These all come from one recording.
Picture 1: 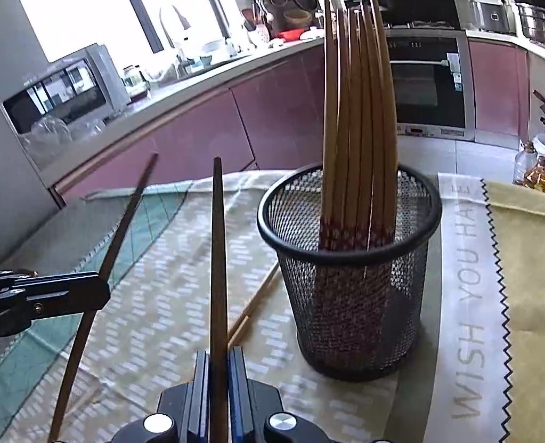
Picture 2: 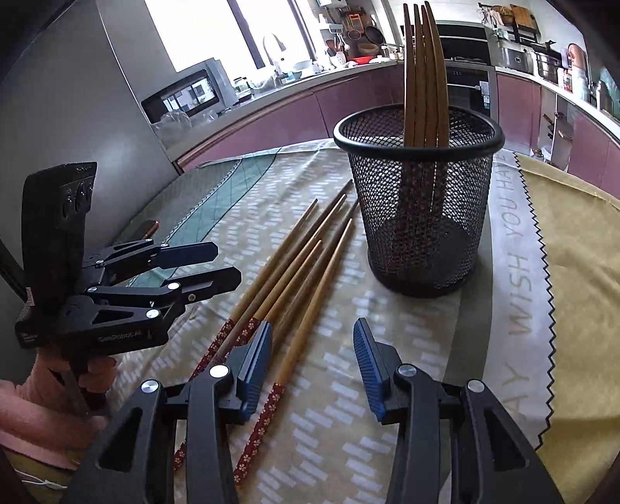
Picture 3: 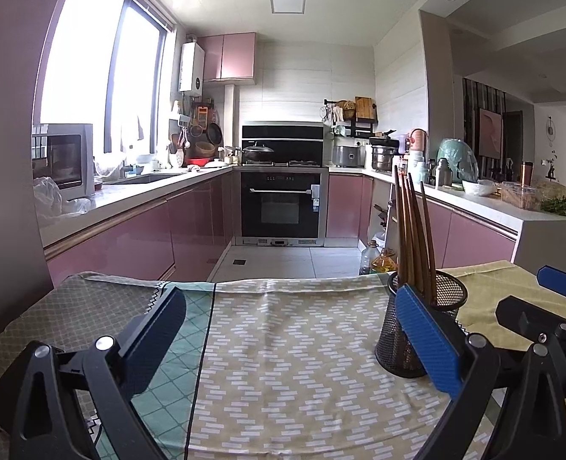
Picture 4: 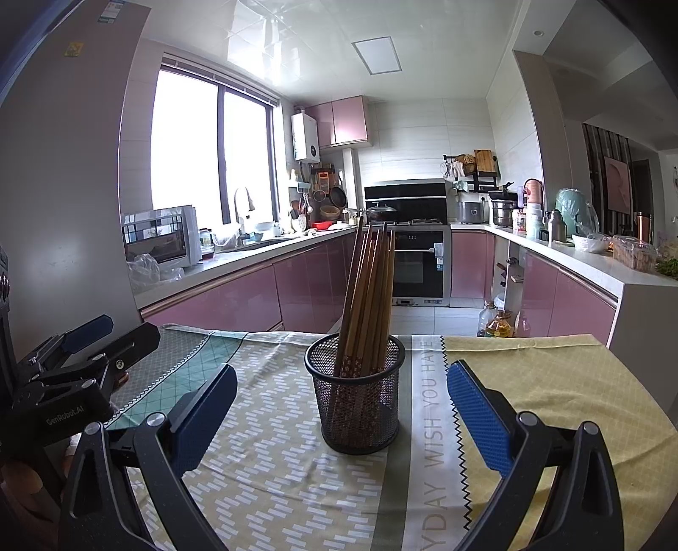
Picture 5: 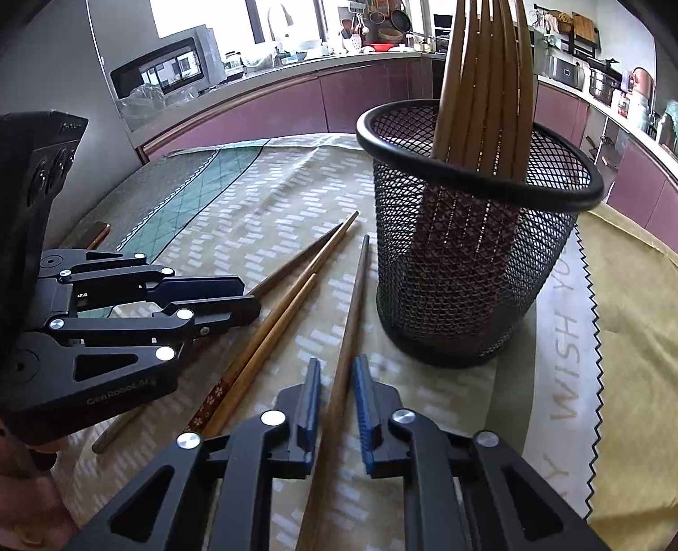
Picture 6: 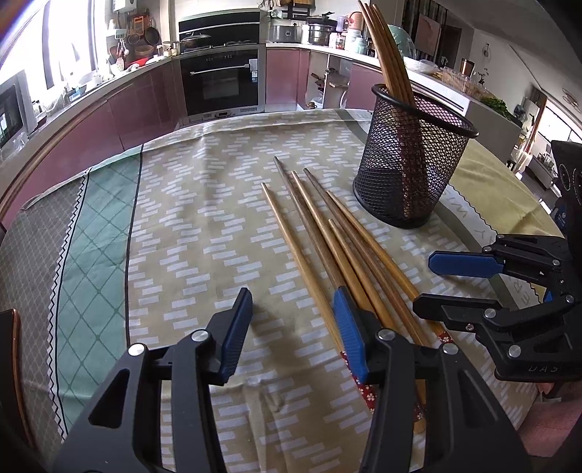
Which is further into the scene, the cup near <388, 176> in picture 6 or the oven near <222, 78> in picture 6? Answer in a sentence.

The oven is further.

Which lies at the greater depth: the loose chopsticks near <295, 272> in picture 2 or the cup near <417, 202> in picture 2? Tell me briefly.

Looks like the loose chopsticks.

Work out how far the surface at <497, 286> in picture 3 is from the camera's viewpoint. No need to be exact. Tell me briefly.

Maybe 36 cm.

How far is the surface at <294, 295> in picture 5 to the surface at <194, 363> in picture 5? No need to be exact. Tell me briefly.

Best guess: 7 cm.

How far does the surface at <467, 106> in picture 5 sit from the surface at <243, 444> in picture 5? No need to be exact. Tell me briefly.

About 15 cm.

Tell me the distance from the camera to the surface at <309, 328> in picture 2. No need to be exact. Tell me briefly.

Maybe 15 cm.

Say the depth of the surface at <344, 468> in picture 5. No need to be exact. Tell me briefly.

Roughly 9 cm.

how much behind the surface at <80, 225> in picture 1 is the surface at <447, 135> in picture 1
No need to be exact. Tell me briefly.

160 cm, approximately.

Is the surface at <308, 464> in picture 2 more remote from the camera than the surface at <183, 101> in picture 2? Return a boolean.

false

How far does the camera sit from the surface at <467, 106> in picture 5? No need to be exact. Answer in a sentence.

That's 9 cm.

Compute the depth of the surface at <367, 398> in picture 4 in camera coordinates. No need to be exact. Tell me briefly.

20 cm.

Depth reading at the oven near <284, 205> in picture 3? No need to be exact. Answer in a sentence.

The oven near <284, 205> in picture 3 sits about 246 cm away.

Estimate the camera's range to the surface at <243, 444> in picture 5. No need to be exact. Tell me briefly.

Roughly 6 cm.

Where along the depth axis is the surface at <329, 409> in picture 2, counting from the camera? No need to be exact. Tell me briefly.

Around 11 cm.

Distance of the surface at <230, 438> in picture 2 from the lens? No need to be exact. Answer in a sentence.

The depth is 11 cm.

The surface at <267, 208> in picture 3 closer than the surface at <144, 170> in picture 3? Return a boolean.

false

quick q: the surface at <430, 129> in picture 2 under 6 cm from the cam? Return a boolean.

false

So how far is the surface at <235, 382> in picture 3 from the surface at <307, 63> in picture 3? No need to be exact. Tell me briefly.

Approximately 309 cm.

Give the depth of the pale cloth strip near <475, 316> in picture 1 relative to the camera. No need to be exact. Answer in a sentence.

Its depth is about 18 cm.

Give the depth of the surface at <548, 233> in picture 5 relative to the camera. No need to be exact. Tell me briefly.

6 cm or so.

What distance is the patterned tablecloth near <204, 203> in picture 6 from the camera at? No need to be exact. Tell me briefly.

Around 17 cm.

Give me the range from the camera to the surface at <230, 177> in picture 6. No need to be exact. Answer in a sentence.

The camera is 20 cm from the surface at <230, 177> in picture 6.

